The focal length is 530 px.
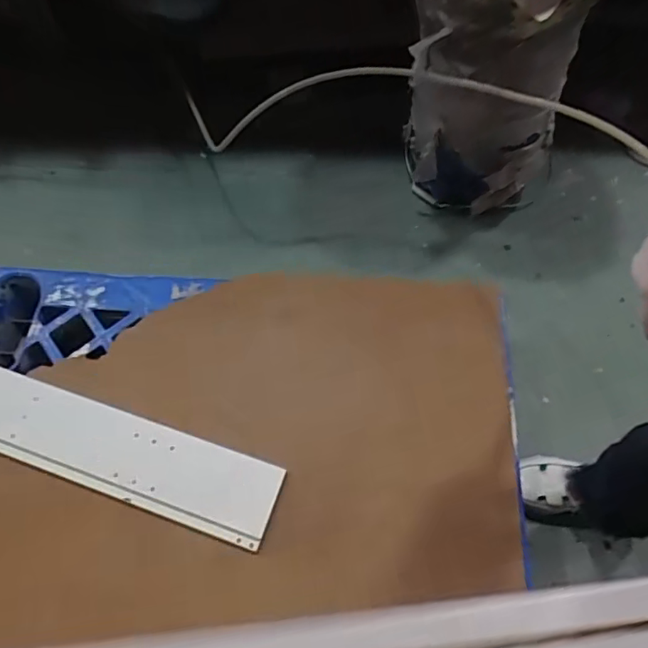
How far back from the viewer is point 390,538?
32.47 inches

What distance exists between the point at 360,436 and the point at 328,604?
9.30 inches

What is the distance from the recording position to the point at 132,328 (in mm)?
969

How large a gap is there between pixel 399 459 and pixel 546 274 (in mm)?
511

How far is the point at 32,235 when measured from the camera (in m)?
1.404

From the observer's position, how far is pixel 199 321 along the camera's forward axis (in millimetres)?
951

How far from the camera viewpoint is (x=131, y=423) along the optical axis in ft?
2.910

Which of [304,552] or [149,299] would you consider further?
[149,299]

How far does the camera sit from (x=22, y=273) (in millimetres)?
1023

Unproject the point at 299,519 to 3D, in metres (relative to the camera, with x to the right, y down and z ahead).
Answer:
(-0.035, 0.289, 0.824)

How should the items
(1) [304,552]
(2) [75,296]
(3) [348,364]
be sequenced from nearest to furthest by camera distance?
(1) [304,552], (3) [348,364], (2) [75,296]

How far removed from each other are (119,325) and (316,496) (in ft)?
1.521

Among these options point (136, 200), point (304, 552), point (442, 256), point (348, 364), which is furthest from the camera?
point (136, 200)

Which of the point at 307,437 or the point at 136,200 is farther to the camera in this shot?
the point at 136,200

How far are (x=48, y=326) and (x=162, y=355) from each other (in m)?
0.226

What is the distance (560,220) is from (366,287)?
1.824 feet

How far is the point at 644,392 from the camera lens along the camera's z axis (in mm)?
1012

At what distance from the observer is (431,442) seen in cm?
87.9

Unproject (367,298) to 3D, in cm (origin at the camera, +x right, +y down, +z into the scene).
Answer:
(7.7, -4.6, 92.4)

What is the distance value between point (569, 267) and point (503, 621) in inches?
39.84

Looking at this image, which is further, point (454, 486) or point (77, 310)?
point (77, 310)

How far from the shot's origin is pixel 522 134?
0.976 meters

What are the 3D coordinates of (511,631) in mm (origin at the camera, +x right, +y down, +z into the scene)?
(77, 125, 227)
